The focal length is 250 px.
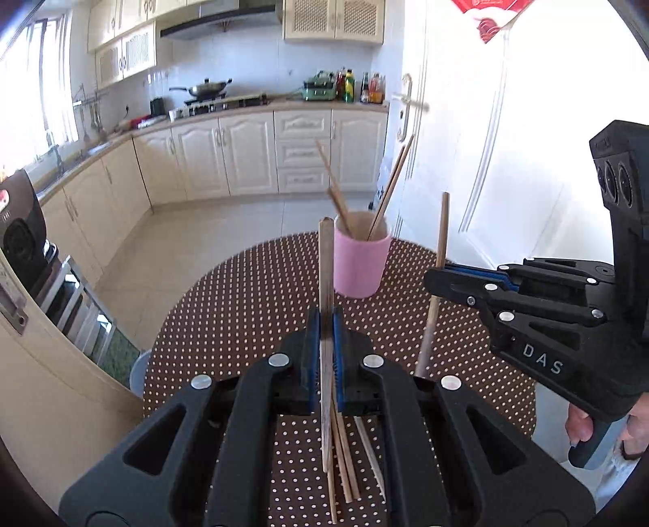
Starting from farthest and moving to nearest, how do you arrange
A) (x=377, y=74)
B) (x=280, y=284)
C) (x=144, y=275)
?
(x=377, y=74) → (x=144, y=275) → (x=280, y=284)

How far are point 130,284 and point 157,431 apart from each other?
1622 mm

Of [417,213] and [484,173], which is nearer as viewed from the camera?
[484,173]

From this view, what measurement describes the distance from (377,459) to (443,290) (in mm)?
200

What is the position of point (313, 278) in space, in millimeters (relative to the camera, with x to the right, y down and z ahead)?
(-20, 43, 396)

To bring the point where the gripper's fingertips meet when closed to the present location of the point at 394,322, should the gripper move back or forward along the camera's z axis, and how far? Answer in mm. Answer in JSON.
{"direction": "forward", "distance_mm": 202}

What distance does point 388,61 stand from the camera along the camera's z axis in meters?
1.374

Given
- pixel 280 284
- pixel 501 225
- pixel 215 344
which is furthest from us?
pixel 501 225

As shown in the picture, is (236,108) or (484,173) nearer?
(484,173)

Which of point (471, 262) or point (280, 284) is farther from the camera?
point (471, 262)

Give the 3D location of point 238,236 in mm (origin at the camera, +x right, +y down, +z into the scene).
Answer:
(-568, -92, 1555)

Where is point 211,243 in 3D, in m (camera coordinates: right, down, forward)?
(-0.740, -0.047, 1.498)

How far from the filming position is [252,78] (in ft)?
5.476

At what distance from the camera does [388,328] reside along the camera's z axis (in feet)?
1.067

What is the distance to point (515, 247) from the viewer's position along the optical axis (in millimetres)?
407

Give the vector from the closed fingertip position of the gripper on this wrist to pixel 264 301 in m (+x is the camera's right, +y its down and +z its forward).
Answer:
(-0.091, 0.040, 0.228)

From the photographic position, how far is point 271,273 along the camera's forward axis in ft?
1.325

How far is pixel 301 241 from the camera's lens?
0.468 meters

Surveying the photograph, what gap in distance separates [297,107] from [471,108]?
134.3cm

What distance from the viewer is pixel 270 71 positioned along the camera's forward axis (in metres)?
1.657

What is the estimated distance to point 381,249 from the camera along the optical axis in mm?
312

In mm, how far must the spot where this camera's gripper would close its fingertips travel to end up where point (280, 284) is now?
265

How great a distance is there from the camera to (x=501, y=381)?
0.802 feet

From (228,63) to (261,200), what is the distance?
1.256 meters

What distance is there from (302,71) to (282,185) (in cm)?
100.4

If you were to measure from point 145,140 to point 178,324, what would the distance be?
74.15 inches

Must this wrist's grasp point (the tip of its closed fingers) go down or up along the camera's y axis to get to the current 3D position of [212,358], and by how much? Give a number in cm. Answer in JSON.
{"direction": "down", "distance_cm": 10.4}
